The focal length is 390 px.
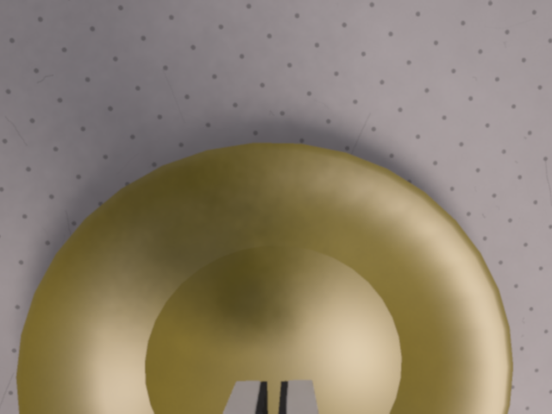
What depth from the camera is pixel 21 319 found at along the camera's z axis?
0.587 ft

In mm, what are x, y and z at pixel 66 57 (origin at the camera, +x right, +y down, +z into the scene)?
(-84, -60, 165)

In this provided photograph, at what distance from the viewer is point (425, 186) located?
169 mm

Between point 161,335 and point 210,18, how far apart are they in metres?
0.135

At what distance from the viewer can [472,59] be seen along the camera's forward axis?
0.533 ft

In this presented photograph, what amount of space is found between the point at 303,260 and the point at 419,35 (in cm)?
10.8

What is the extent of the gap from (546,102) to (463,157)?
0.144 ft

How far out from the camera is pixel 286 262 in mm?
170

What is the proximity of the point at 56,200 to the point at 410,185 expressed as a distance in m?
0.146

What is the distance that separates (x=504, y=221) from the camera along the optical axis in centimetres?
17.1

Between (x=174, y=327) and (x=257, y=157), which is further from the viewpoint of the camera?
(x=174, y=327)

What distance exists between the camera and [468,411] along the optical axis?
16.6 cm

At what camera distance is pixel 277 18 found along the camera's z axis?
6.36 inches

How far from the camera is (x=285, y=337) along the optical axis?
175mm

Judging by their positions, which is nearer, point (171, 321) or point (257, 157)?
point (257, 157)

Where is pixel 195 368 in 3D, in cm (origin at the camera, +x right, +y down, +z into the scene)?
(-3.5, 7.2, 17.7)
